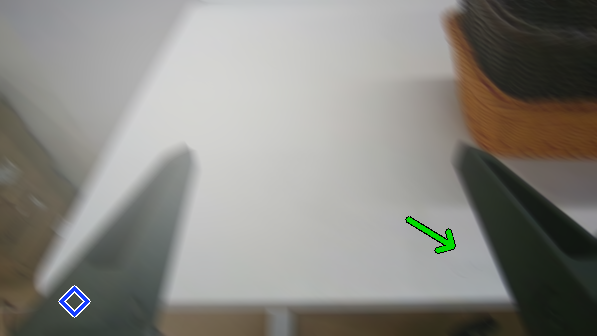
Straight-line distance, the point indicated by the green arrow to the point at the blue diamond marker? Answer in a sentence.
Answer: The Euclidean distance from the point indicated by the green arrow to the point at the blue diamond marker measures 29.3 cm.
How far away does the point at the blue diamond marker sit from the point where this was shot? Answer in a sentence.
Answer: The point at the blue diamond marker is at a depth of 6.6 cm.
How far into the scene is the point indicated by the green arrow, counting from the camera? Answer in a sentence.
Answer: Seen from the camera, the point indicated by the green arrow lies at a depth of 29.7 cm.
